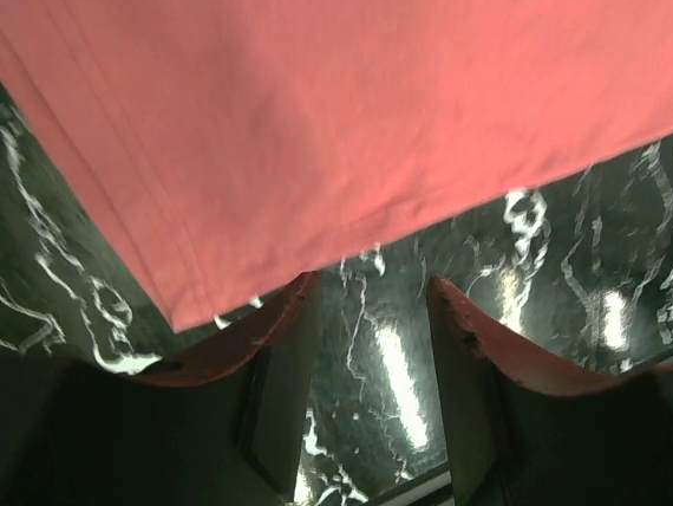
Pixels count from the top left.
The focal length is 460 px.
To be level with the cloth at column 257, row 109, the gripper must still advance 3 in.
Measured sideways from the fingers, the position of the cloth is 2 in left.
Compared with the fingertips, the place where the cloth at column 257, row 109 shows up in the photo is higher.
